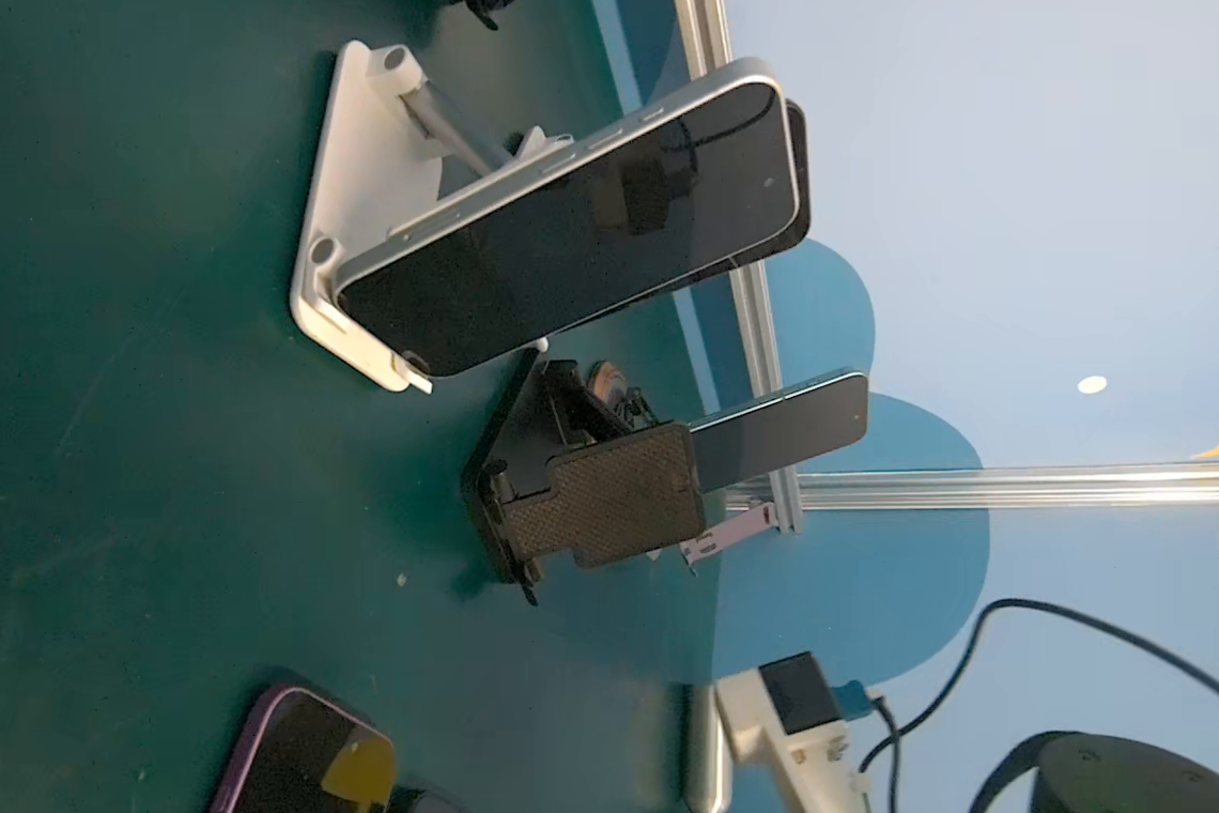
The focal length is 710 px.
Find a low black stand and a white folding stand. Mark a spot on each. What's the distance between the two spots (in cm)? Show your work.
Low black stand: at (576, 479), depth ≈ 32.1 cm
White folding stand: at (390, 127), depth ≈ 27.0 cm
Gap in the image plane ≈ 14.5 cm
Depth gap = 32.1 - 27.0 = 5.1 cm
Distance = sqrt(gap in the image plane^2 + depth gap^2) = sqrt(14.5^2 + 5.1^2) = 15.4 cm
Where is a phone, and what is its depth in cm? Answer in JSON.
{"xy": [298, 810], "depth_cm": 22.1}
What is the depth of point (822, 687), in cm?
29.0
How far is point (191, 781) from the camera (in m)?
0.20
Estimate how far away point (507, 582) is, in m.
0.36
